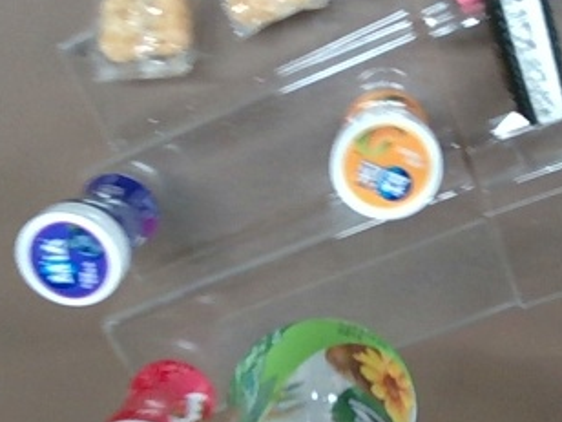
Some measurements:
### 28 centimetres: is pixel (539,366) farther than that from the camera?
yes

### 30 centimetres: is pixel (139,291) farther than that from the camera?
yes

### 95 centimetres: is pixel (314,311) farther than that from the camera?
no

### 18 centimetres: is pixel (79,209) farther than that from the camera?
yes

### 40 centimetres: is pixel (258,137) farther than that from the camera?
yes

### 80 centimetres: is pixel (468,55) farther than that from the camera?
no

